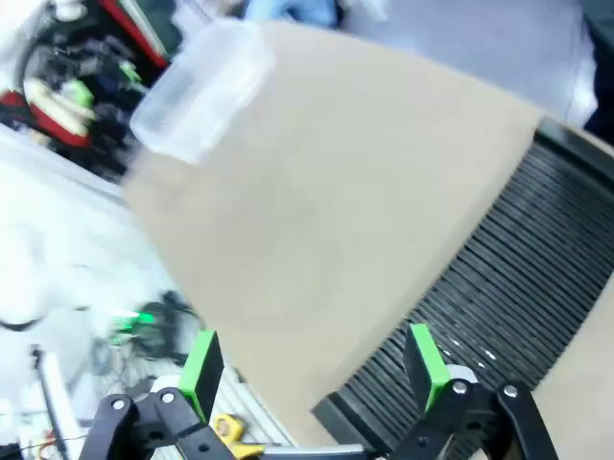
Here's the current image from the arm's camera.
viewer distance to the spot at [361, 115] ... 54.4 centimetres
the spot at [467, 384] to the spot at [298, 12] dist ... 201.6 centimetres
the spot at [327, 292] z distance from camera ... 47.4 centimetres
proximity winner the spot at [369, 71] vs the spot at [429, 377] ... The spot at [429, 377]
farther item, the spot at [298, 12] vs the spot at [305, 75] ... The spot at [298, 12]
